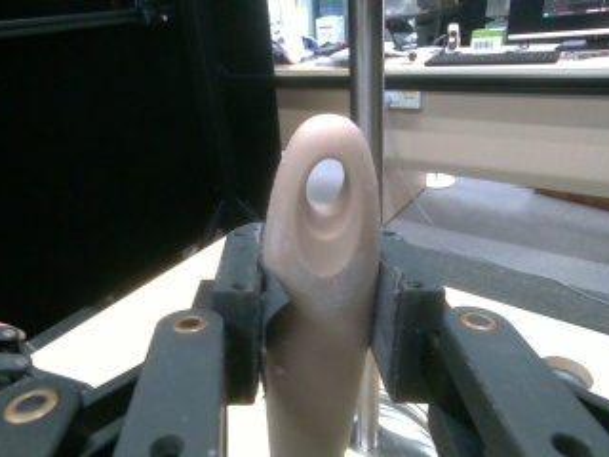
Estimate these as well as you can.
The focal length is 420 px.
Tell me the distance from the viewpoint to the handle at (320, 248).

0.09 m

How far back from the lens is the point at (535, 218)?

1.99 m

How much distance separates the camera from the point at (39, 303)?

1.06 m

Need depth of the point at (394, 221) from the camera.

2.05 m

